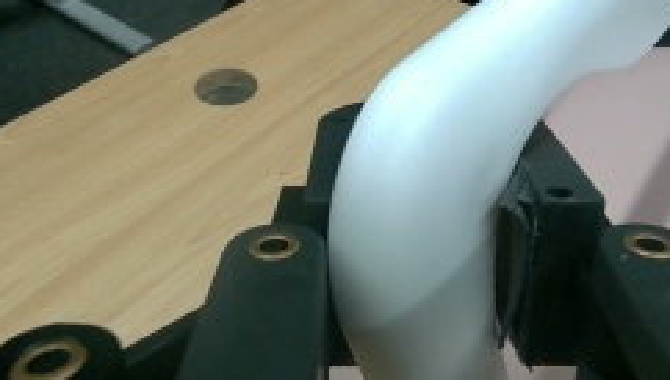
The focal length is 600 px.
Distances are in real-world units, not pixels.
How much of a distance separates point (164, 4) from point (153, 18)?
78mm

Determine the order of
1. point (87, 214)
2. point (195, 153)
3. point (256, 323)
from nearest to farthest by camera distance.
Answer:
point (256, 323) → point (87, 214) → point (195, 153)

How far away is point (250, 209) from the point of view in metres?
0.40

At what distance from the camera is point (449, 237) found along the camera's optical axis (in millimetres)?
85

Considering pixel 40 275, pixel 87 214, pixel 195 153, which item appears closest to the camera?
pixel 40 275

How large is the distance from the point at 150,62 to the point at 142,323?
0.25 m

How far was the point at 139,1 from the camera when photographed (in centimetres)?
183.1

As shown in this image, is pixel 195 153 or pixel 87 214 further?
pixel 195 153

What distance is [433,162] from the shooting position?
0.270 ft

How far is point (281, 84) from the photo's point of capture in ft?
1.61

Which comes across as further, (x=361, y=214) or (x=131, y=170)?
(x=131, y=170)

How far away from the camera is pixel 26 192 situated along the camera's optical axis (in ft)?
1.33

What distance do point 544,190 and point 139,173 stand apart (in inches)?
14.65

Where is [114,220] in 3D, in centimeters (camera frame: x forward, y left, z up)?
(38.8, 13.6, -1.9)

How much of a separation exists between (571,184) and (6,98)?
1.67 m

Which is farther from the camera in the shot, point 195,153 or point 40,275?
point 195,153

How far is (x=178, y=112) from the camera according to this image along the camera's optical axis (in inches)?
18.25

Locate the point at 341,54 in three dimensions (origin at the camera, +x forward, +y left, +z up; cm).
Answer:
(52.0, -0.7, 11.8)

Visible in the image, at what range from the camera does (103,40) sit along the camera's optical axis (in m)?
1.68

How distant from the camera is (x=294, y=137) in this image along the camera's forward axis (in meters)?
0.45

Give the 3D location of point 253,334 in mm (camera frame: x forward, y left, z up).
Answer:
(64, 8, -15)

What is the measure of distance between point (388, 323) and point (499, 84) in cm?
3.8

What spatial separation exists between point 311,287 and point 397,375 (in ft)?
0.10
